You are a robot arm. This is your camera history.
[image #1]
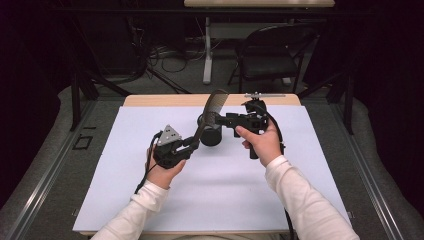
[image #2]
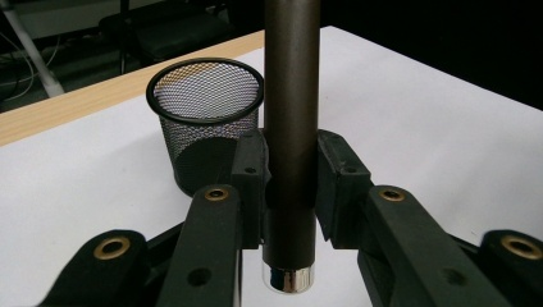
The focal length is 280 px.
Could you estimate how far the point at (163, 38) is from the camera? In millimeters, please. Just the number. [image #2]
935
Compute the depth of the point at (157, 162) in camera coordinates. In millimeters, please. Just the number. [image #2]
286
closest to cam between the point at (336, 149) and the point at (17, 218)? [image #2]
point at (336, 149)
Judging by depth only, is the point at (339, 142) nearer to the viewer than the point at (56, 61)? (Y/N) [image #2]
Y.
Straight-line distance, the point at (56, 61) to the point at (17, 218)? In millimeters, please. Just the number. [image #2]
1793
